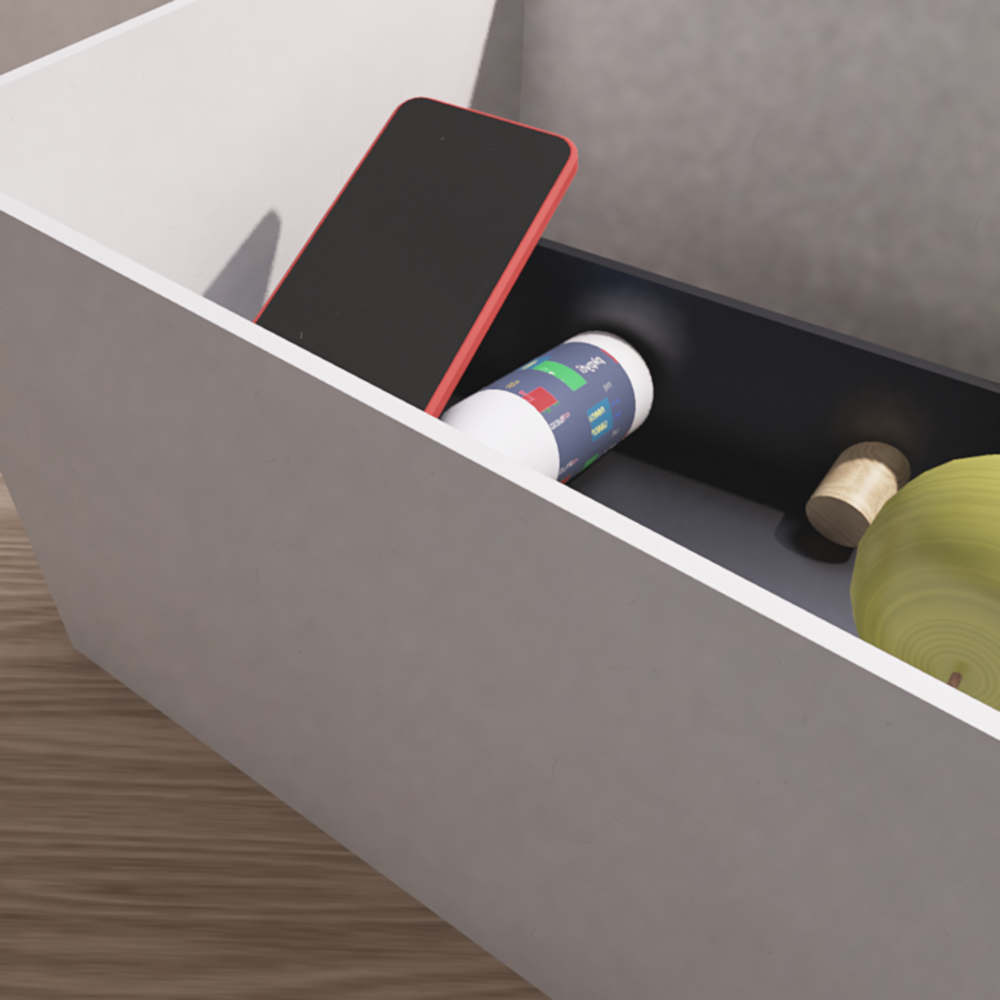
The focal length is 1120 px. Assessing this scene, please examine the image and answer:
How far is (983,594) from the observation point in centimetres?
24.9

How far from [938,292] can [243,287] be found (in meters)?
0.280

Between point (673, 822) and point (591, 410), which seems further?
point (591, 410)

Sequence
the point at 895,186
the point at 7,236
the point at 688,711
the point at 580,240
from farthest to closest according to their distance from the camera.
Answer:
1. the point at 580,240
2. the point at 895,186
3. the point at 7,236
4. the point at 688,711

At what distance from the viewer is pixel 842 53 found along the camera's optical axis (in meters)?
0.426

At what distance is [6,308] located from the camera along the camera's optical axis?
0.971 ft

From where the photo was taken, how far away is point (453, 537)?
0.761 ft

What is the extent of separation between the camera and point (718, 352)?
1.450 ft

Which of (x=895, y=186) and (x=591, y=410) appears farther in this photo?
(x=895, y=186)

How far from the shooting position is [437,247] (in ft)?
1.175

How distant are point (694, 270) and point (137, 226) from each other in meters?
0.264

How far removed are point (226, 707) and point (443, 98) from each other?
27.0 centimetres

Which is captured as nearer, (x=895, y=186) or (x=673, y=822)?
(x=673, y=822)

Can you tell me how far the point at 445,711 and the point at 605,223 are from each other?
0.328 metres

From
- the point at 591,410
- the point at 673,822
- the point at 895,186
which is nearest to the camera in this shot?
the point at 673,822

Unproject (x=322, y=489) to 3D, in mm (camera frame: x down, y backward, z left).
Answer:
(-2, -253, 40)

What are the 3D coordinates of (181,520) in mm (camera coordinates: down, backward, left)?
(6, -309, 88)

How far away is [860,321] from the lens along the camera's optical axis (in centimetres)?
49.1

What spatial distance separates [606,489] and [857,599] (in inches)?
7.13

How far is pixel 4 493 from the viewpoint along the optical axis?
1.647 feet

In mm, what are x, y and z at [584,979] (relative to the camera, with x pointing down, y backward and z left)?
(142, -332, -25)

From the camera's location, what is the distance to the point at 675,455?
18.62 inches

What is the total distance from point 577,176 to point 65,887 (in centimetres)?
37.4
